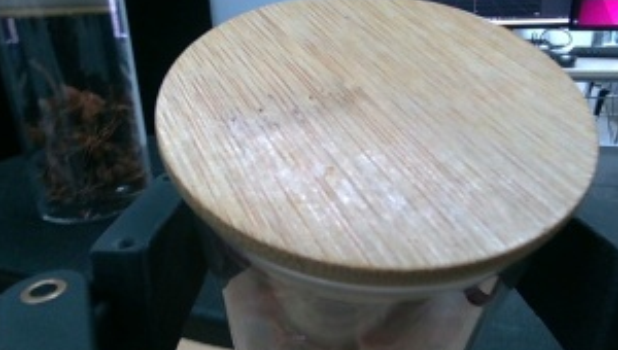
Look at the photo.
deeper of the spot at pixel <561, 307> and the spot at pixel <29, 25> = spot at pixel <29, 25>
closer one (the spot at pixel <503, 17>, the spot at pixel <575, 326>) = spot at pixel <575, 326>
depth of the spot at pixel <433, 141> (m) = 0.067
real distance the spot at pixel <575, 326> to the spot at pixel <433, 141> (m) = 0.042
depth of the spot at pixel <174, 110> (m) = 0.071
